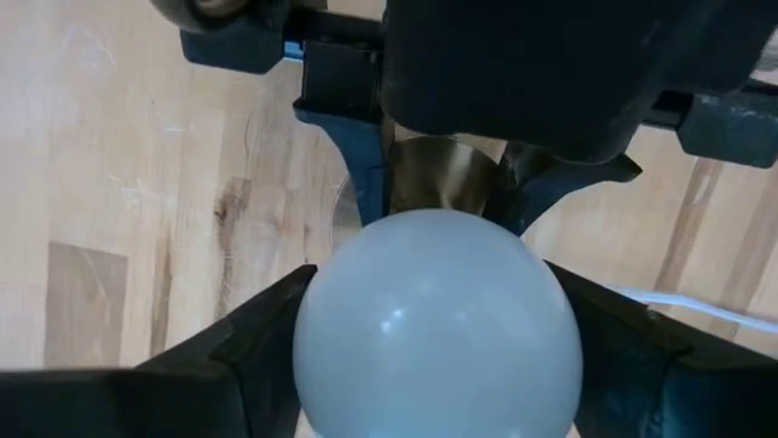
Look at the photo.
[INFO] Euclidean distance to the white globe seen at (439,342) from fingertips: 4 centimeters
